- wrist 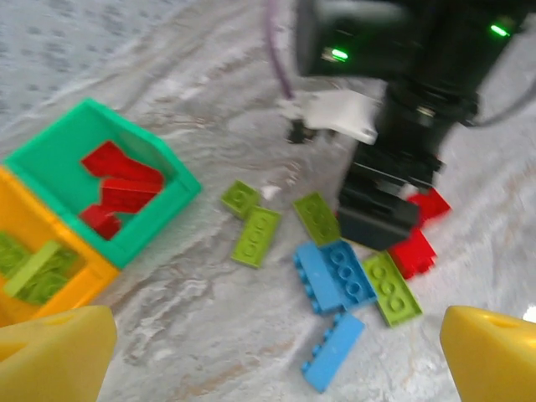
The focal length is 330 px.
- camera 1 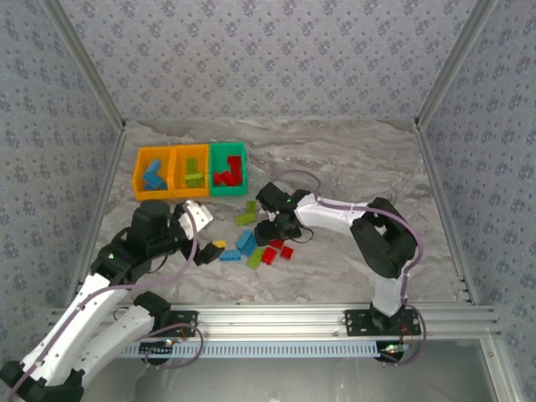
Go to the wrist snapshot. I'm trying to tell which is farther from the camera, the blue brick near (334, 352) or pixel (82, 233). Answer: pixel (82, 233)
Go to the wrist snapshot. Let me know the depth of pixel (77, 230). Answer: 30.4 cm
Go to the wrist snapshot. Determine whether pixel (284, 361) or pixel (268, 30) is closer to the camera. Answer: pixel (284, 361)
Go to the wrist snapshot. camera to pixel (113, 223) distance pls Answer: 36.4 cm
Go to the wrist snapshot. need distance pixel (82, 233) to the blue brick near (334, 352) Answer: 25.0 cm
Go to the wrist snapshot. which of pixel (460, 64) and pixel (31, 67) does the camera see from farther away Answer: pixel (31, 67)
